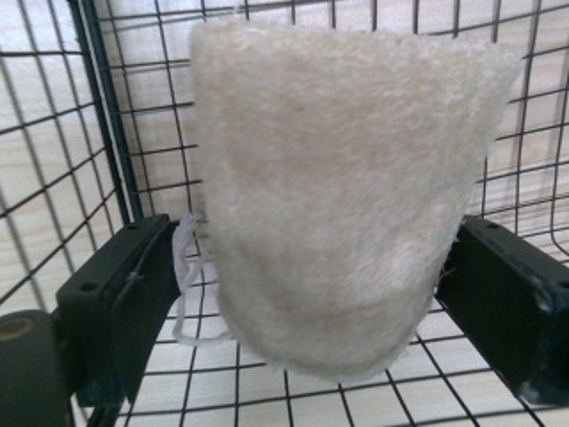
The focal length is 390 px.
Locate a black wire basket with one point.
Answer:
[102,134]

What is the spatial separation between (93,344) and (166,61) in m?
0.085

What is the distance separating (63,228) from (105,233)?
0.015m

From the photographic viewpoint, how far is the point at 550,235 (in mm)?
151

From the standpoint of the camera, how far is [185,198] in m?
0.132

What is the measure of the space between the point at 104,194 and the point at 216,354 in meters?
0.079

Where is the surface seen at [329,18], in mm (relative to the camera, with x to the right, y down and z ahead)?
(13, -58, 116)

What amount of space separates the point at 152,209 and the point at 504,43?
0.126m

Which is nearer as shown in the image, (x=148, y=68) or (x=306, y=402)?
(x=148, y=68)

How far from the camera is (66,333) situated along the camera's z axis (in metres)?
0.064

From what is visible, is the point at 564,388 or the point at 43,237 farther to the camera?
the point at 43,237

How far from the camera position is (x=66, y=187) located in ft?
0.420

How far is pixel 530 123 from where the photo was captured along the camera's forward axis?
135 mm

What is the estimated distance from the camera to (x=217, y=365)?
16.1 centimetres

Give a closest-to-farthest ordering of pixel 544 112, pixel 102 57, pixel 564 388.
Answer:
pixel 564 388
pixel 102 57
pixel 544 112

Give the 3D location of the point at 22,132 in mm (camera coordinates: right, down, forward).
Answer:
(-83, -26, 119)

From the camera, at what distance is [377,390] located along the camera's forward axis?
0.174 meters

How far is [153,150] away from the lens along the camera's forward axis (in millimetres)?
125

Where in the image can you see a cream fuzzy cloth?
(338, 187)
